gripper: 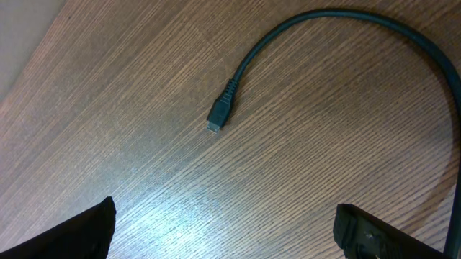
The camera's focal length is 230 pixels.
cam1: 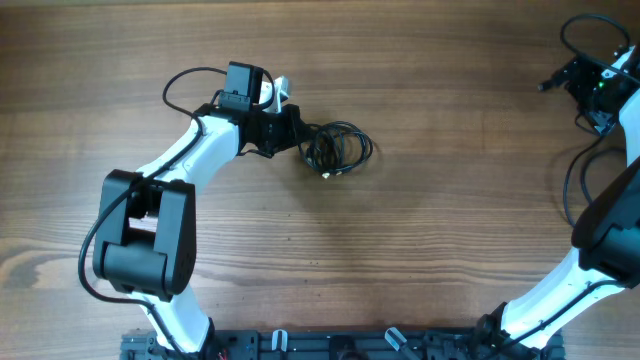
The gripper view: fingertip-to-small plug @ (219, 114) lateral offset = 0.8 centimeters left
